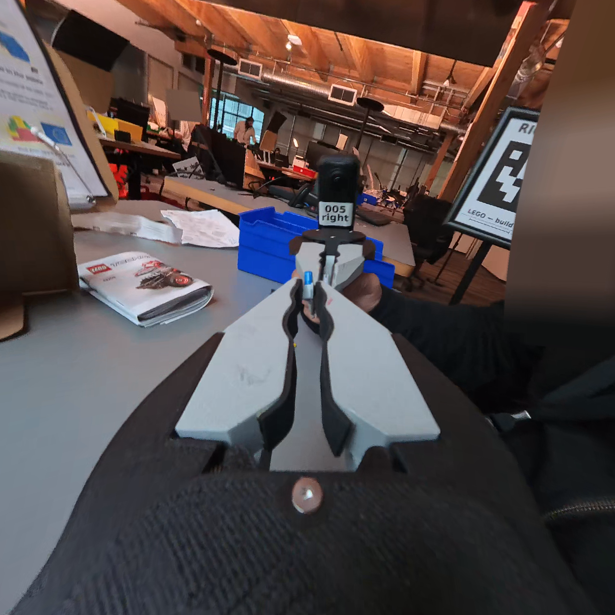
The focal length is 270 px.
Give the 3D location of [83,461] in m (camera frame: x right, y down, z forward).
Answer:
(-0.140, 0.097, 0.169)

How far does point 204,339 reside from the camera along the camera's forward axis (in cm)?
30.5

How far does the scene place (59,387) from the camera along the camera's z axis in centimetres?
20.8

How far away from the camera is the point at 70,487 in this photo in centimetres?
15.6

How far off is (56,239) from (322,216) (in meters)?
0.282

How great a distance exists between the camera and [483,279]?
4465 mm

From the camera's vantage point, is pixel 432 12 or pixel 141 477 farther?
pixel 432 12

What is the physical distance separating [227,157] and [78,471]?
1.034 metres

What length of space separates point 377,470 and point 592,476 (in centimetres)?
25.9

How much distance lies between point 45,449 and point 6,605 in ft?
0.247

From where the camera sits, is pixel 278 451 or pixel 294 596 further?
pixel 278 451

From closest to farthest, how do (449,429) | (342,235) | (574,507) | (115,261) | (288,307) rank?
1. (449,429)
2. (288,307)
3. (574,507)
4. (342,235)
5. (115,261)

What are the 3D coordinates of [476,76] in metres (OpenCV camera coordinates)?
(2.946, -4.027, 4.645)

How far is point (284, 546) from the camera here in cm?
4.4

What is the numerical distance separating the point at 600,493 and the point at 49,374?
420mm

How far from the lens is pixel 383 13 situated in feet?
10.202

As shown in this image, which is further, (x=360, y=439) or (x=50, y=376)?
(x=50, y=376)

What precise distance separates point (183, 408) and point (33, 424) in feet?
0.634

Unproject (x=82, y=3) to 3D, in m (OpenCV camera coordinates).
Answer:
(-3.757, -5.076, 4.521)

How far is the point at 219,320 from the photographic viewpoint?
0.347 meters

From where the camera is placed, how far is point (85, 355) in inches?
9.45

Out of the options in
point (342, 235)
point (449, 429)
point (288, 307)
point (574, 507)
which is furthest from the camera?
point (342, 235)

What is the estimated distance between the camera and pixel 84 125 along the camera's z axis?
1.349ft
